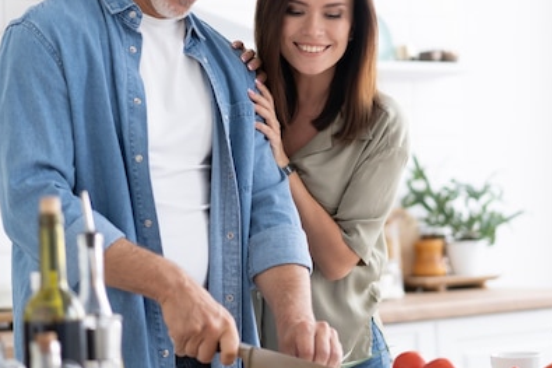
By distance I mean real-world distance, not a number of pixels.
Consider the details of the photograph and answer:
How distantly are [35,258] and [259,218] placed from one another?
1.44ft

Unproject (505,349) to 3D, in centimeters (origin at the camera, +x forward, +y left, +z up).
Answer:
(376, -70, -51)

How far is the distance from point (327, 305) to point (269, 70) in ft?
1.66

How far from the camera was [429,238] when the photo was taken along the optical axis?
13.9ft

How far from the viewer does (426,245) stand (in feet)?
13.8

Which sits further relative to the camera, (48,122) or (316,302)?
(316,302)

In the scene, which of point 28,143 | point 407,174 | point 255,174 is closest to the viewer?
point 28,143

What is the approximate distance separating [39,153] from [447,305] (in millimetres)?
2092

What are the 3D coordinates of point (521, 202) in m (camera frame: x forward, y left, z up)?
(4.66, -0.94, -0.07)

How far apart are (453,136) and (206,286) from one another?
8.35ft

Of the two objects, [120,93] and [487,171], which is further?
[487,171]

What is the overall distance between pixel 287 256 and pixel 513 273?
8.78 feet

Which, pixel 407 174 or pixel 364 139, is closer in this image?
pixel 364 139

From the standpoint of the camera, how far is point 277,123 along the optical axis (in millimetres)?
2412

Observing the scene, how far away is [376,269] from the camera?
8.45 ft

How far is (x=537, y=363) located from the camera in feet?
6.68

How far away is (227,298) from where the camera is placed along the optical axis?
82.9 inches

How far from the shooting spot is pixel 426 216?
437cm

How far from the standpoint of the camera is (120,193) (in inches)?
78.0

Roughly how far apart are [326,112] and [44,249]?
1393 mm

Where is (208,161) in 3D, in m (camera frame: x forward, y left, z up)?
(2.13, 0.12, 0.04)

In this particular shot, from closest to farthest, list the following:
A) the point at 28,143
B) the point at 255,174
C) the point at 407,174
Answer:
the point at 28,143, the point at 255,174, the point at 407,174

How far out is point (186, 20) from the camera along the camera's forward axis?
217cm
